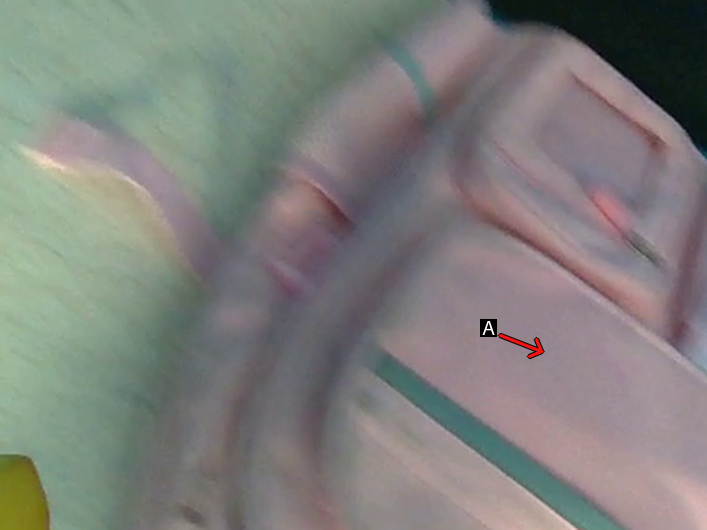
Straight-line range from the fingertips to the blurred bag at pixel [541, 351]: 7 in.
